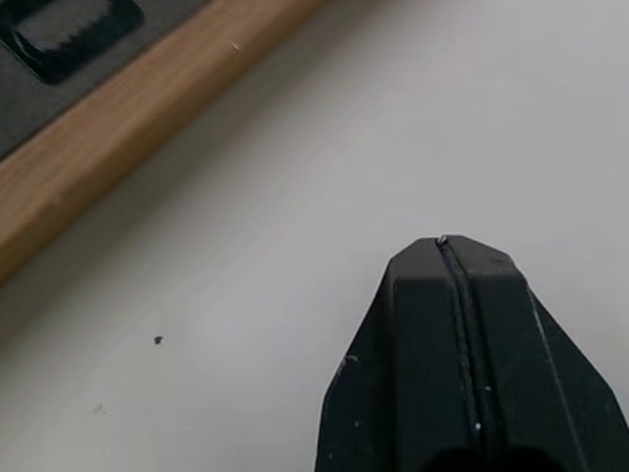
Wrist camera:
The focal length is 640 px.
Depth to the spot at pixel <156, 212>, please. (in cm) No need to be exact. approximately 12 centimeters
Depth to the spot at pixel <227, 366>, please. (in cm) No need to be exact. approximately 11 centimeters
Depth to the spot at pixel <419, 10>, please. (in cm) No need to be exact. approximately 14 centimeters
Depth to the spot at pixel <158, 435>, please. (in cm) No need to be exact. approximately 10 centimeters
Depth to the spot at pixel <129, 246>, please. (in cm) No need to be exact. approximately 11 centimeters
